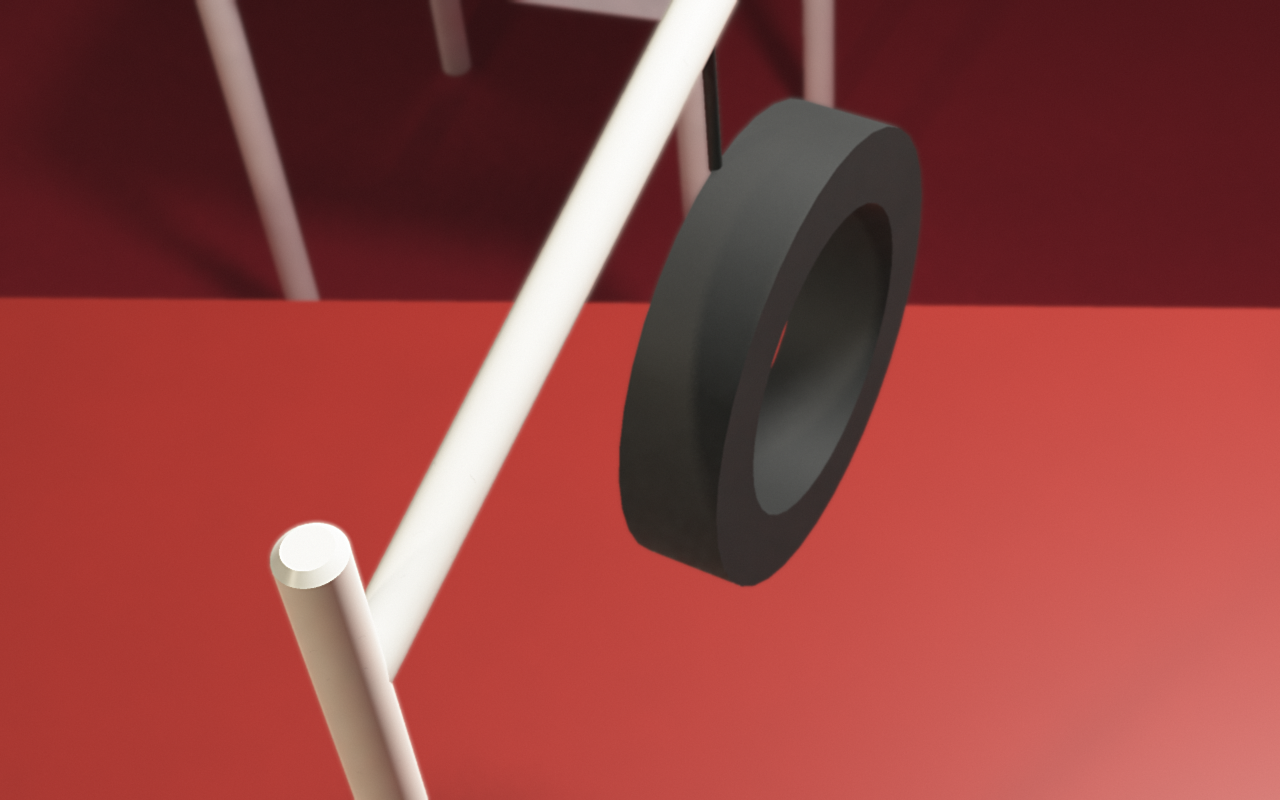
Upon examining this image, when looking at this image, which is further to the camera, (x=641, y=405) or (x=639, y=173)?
(x=641, y=405)

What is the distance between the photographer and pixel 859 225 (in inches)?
19.08

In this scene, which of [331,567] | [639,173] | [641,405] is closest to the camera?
[331,567]

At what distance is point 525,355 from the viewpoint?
36.8 centimetres

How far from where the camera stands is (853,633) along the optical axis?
2.271 feet

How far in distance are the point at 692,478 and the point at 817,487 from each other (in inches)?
2.93

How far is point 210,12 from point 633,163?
4.018ft

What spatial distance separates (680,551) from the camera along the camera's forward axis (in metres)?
0.45

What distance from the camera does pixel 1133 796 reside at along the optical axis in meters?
0.64

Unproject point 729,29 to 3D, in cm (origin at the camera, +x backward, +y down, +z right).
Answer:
(-206.7, -38.0, 9.2)

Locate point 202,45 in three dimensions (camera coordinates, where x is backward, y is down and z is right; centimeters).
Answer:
(-211.4, -37.2, -45.9)

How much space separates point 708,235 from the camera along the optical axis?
1.386 ft

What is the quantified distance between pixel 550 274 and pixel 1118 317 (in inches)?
17.78

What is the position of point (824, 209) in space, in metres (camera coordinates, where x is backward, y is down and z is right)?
(-0.429, -0.041, 0.039)

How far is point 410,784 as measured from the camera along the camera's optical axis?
1.230 ft

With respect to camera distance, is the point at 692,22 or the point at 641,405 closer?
the point at 692,22

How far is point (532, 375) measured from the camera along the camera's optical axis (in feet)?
1.21

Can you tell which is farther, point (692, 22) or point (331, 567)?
point (692, 22)

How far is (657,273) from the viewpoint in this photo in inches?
72.75

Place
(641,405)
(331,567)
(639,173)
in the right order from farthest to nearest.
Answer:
(641,405) → (639,173) → (331,567)

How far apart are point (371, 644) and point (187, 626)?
0.39m

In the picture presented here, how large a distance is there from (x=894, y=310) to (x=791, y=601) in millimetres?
218

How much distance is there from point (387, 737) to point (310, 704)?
0.34 m
